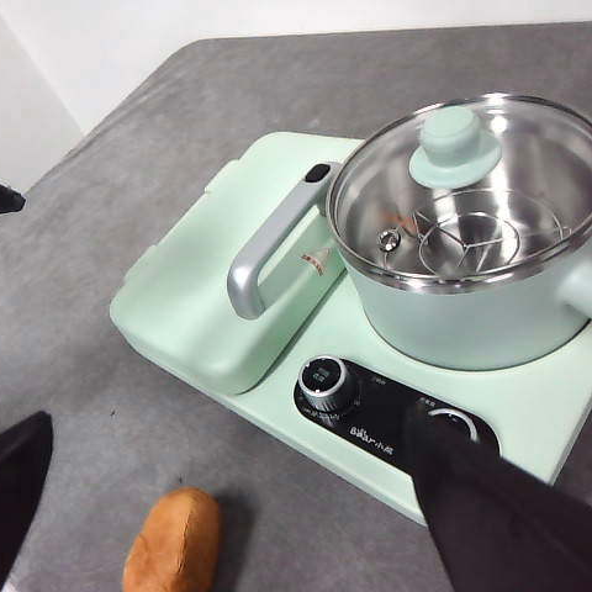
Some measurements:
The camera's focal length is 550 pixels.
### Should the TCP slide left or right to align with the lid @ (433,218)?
Right

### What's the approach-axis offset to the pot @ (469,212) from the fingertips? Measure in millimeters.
About 267 mm

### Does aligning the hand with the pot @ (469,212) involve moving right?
Yes

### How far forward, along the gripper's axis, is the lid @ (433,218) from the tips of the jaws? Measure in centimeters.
About 27.2 cm

